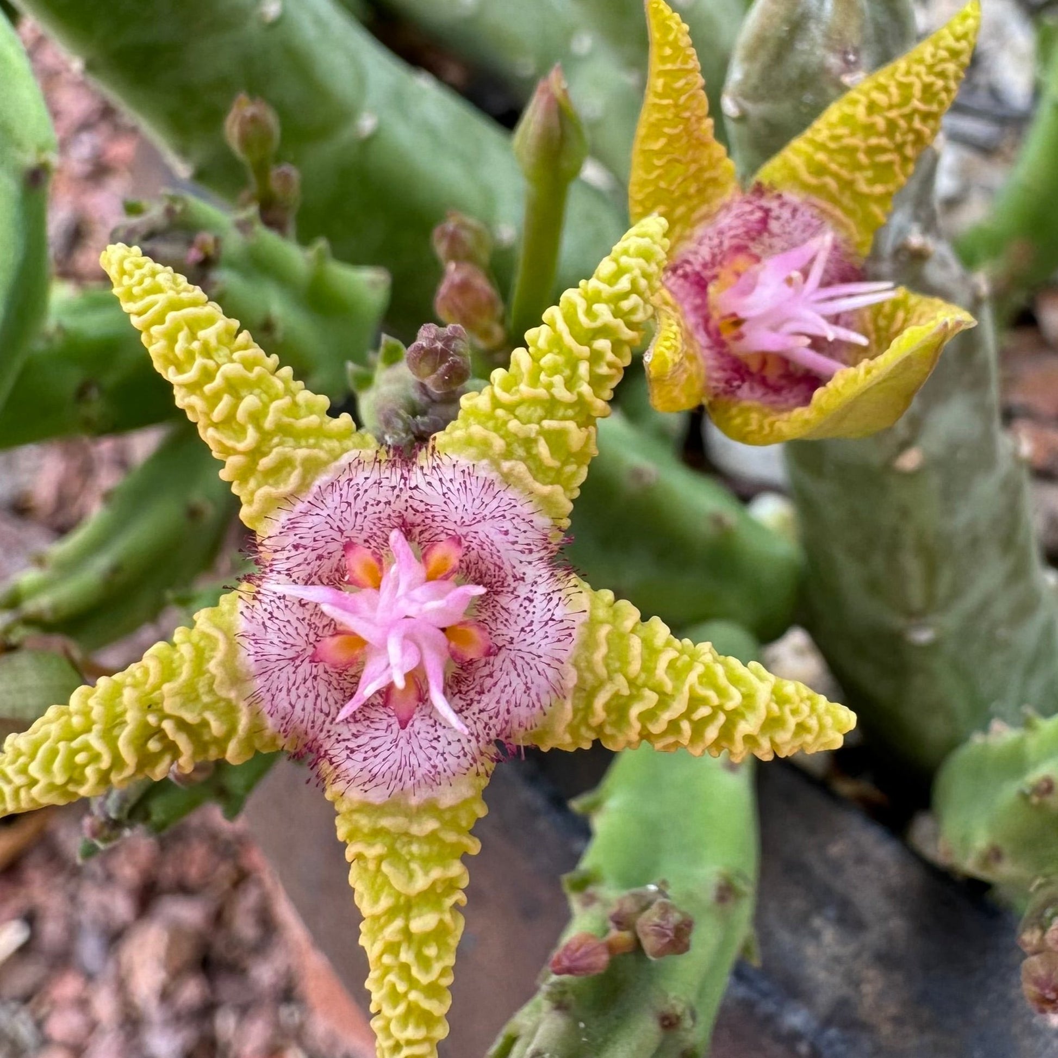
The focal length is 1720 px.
What's the range from the camera to the pointed green bud seen at [550, 135]? No need to be exact. Use a full sentence. -> The range from the camera to the pointed green bud seen at [550, 135] is 3 inches.
Range to the cluster of small buds seen at [628, 934]? No need to be exact. Use a full sentence. -> From where the picture was taken, the cluster of small buds seen at [628, 934] is about 3 inches away.
Camera distance of the pink flower center seen at [399, 624]? No need to be exact. Use a full sentence. -> Along the camera's viewing axis, the pink flower center seen at [399, 624] is 3 inches out.
what is distance of the fuzzy flower disc seen at [473, 684] to the camera
No need to be exact. Use a full sentence. -> The camera sees the fuzzy flower disc seen at [473, 684] at a depth of 3 inches.
Say the depth of point [170, 674]. No need to be exact. Use a full sentence. -> Along the camera's viewing axis, point [170, 674] is 3 inches out.
What distance is there between the cluster of small buds seen at [628, 934] and point [79, 310]? No need to be exact. Use a full sentence. -> The straight-line distance between the cluster of small buds seen at [628, 934] and point [79, 310] is 2 inches.
What's the z-distance of the wrinkled yellow petal seen at [680, 694] from the camera? No need to be exact. Use a full sentence. -> The z-distance from the camera to the wrinkled yellow petal seen at [680, 694] is 3 inches.
